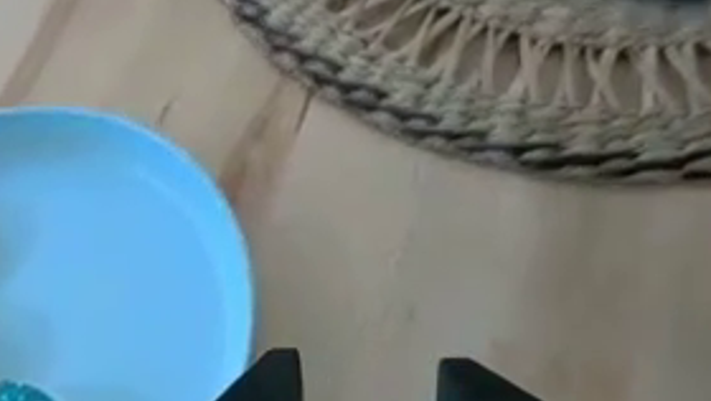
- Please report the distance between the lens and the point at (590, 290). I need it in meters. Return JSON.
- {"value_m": 0.295}
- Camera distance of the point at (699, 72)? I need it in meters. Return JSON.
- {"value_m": 0.341}
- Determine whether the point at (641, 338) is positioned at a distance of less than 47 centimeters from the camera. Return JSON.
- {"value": true}
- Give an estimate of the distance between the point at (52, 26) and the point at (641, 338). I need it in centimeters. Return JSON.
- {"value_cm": 28.6}
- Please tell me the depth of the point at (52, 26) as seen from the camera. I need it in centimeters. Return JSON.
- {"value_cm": 37.8}
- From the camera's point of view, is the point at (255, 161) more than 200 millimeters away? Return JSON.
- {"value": true}
